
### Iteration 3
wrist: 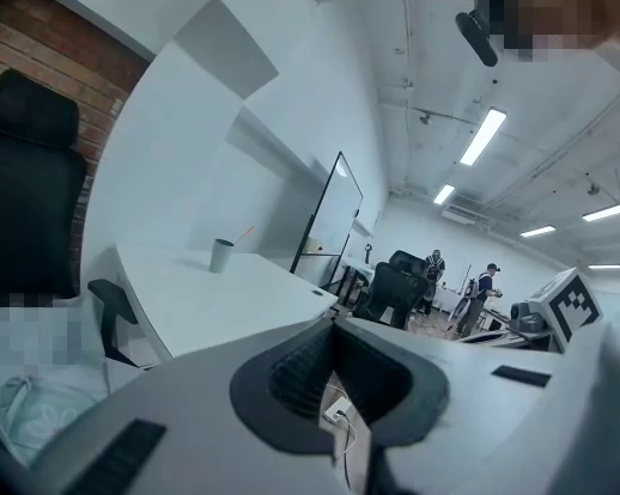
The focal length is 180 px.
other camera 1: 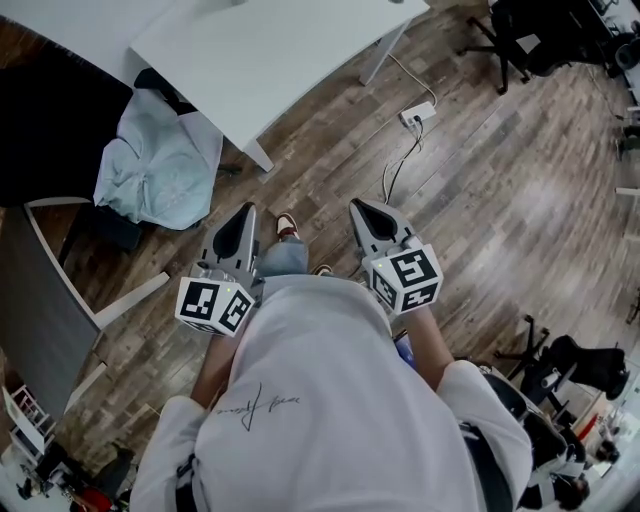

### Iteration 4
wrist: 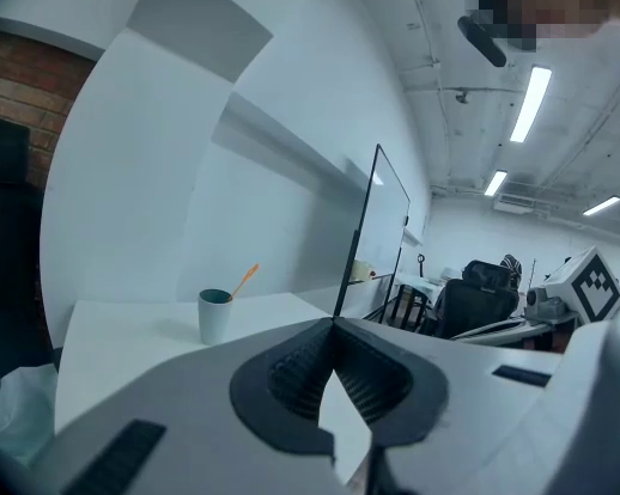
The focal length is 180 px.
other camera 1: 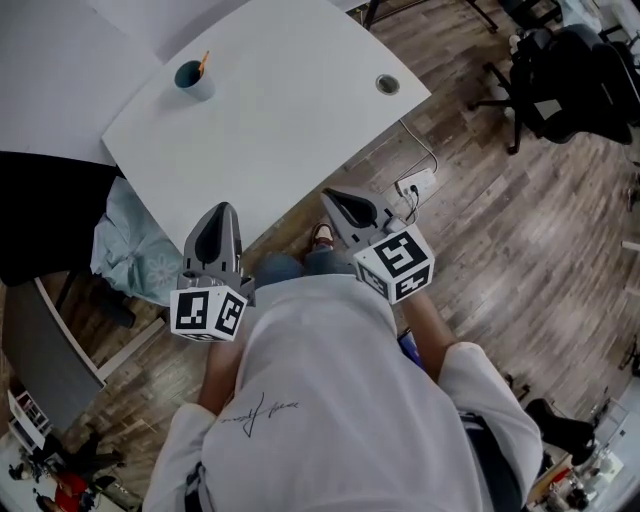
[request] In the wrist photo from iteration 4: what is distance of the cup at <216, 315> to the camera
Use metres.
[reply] 0.37
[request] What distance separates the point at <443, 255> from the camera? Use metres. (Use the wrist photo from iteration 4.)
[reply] 3.84
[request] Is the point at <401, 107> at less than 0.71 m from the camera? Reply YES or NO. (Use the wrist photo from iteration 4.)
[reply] NO
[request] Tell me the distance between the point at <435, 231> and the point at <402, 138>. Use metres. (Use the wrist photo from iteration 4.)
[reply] 3.22
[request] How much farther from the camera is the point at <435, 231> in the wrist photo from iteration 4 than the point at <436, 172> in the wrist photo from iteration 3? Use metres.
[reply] 0.71
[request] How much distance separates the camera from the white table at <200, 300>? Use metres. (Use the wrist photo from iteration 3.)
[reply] 0.46
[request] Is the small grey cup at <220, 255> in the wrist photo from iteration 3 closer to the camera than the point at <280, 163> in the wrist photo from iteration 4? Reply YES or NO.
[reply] YES
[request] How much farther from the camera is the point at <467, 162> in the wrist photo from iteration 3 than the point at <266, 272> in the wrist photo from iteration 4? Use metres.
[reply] 0.90
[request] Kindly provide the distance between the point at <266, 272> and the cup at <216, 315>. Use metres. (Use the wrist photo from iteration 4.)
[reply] 0.61
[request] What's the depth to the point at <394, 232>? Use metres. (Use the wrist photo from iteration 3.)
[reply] 4.60
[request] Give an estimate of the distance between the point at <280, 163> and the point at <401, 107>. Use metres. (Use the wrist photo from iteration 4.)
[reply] 1.78
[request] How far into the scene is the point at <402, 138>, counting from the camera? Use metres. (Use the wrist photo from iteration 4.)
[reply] 1.71
